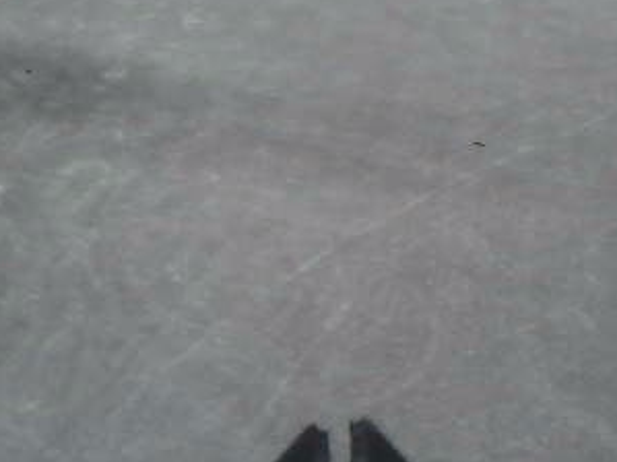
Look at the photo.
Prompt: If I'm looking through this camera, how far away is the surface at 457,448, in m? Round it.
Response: 0.28 m

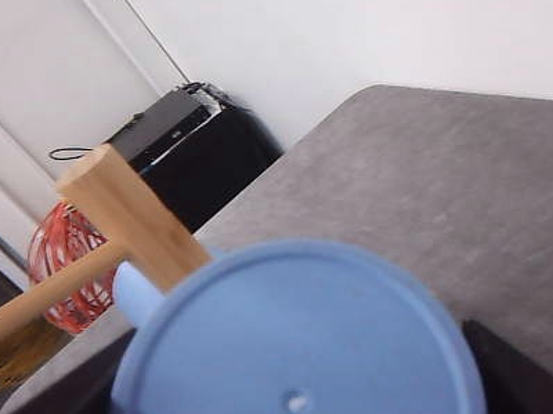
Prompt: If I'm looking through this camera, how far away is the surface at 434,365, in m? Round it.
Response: 0.09 m

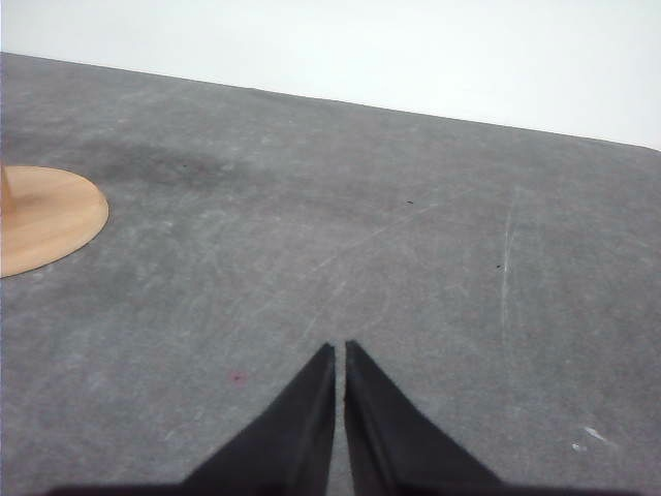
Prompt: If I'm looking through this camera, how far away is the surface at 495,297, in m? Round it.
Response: 0.34 m

